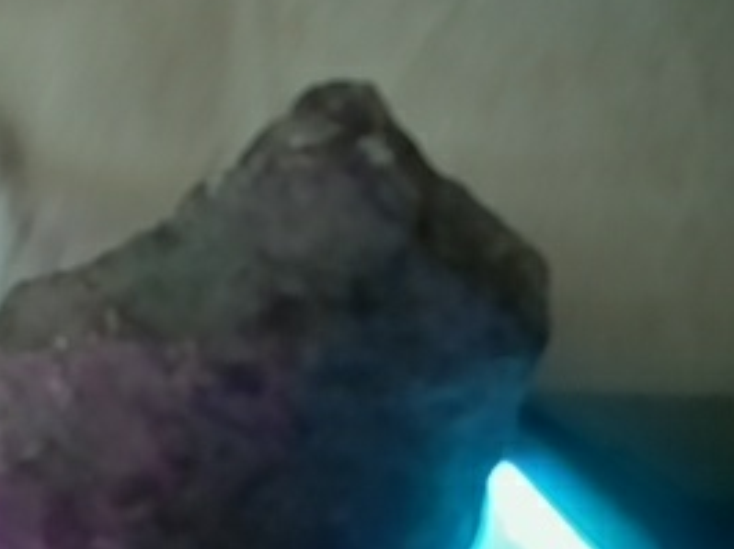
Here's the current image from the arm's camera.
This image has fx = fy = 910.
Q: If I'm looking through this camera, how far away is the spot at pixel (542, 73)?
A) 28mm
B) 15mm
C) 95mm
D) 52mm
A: C
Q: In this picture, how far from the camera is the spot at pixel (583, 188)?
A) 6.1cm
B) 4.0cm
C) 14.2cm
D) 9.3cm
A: D
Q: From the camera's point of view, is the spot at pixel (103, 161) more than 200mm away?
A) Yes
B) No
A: B
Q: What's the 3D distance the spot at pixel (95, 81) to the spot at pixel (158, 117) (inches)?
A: 0.3in
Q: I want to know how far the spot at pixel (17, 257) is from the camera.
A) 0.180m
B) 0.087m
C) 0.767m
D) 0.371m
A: B
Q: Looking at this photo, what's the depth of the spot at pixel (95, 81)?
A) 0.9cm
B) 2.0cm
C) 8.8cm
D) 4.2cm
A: C
